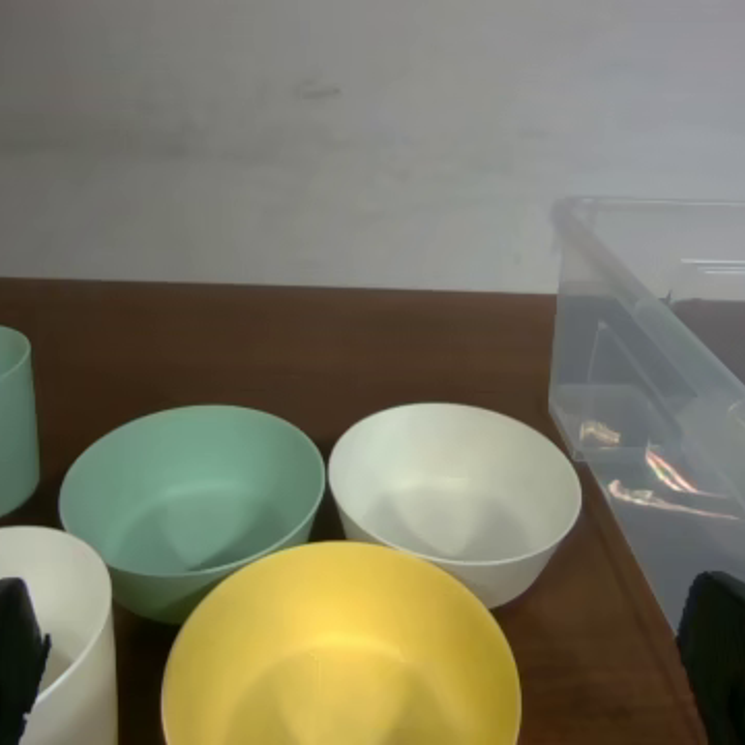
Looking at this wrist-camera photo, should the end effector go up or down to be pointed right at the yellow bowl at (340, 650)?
down
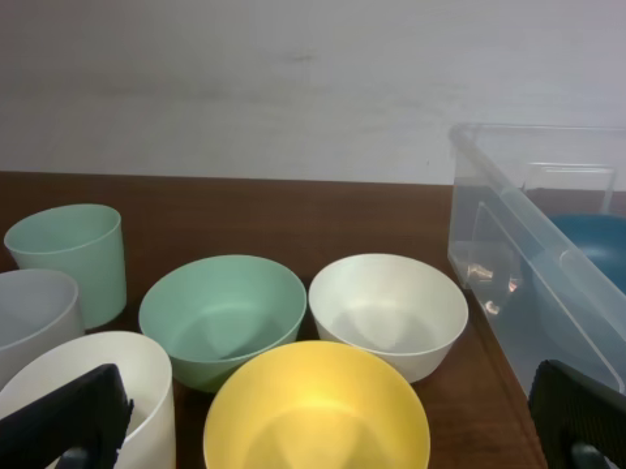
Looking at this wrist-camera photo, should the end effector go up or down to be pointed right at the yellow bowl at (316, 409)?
down
